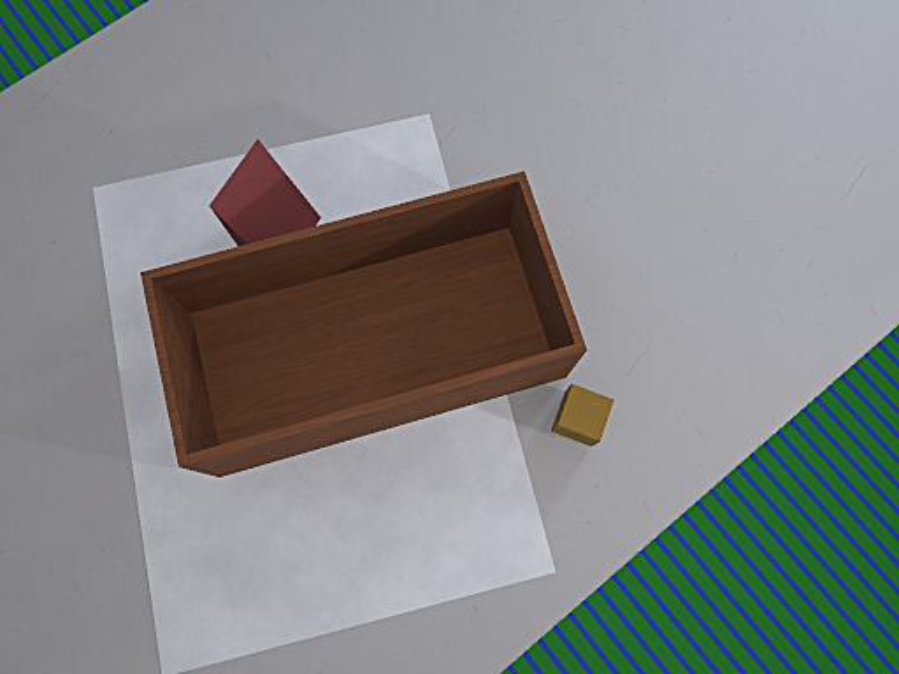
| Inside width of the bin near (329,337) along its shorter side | 12.7cm |
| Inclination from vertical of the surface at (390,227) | 0° |
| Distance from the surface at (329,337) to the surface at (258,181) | 13.1cm |
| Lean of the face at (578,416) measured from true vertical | 90° |
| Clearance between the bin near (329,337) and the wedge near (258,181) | 0.7cm |
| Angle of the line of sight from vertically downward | 15° |
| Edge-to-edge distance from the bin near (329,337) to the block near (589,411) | 1.0cm |
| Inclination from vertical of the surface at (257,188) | 20° |
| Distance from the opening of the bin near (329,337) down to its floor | 8.5cm |
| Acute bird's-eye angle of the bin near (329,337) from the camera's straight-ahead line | 72° |
